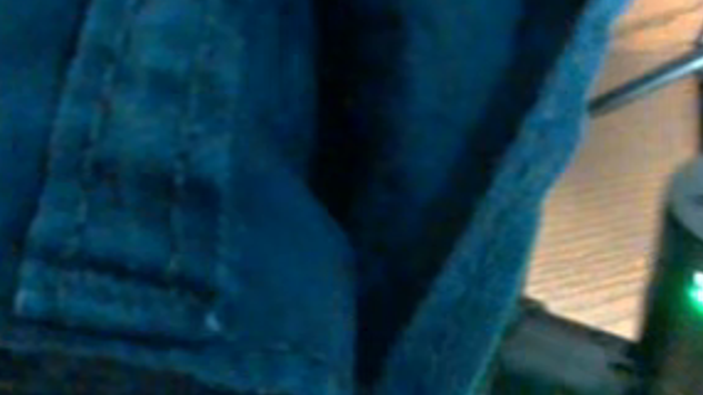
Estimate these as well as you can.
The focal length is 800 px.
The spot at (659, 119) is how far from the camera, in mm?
487 mm
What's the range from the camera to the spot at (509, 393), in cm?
25.3 cm
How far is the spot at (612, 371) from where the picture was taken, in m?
0.248 m
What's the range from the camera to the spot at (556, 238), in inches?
17.7 in
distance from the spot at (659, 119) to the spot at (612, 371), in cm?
28.1 cm
